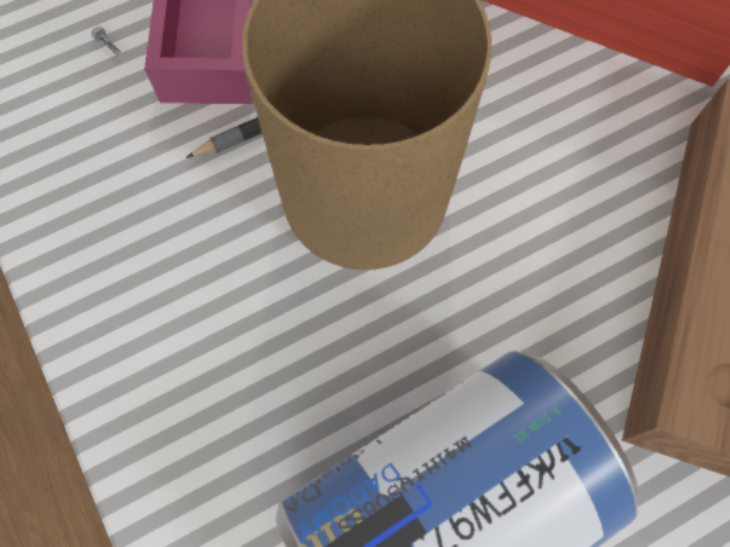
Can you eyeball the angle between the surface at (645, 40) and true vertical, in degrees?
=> 0°
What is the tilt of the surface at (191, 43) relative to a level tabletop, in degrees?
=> 0°
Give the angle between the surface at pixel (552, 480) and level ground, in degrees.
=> 13°
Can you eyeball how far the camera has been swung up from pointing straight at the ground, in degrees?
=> 20°
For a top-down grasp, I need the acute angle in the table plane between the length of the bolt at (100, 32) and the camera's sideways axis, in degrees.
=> 46°
